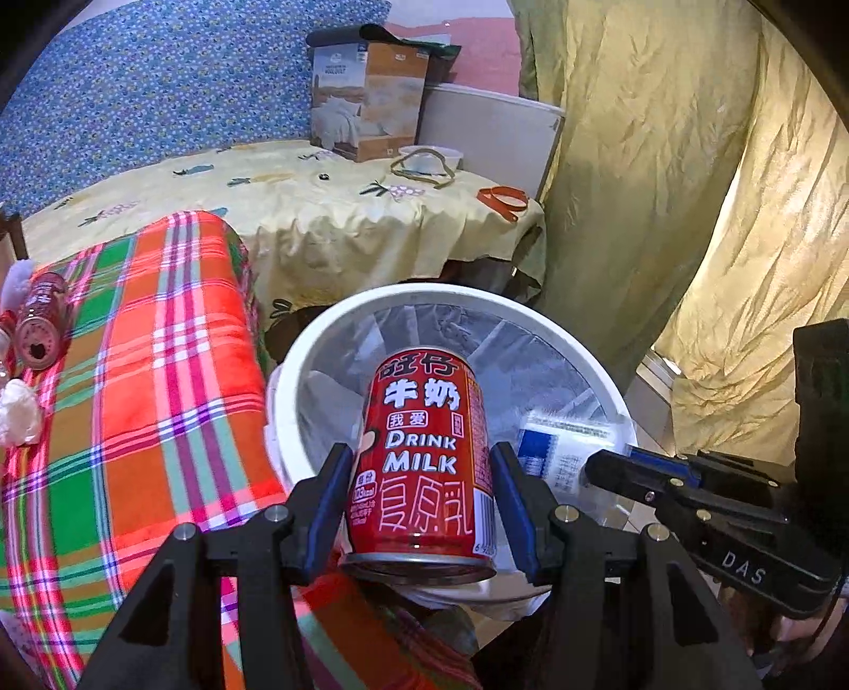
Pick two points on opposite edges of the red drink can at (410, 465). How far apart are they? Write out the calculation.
True span ~ 4.3 cm
Edge pixels: (356, 465), (489, 467)
Apparent span = sqrt((489 - 356)**2 + (467 - 465)**2) = 133 px
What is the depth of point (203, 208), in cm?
52.5
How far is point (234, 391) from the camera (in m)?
0.16
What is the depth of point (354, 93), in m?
0.84
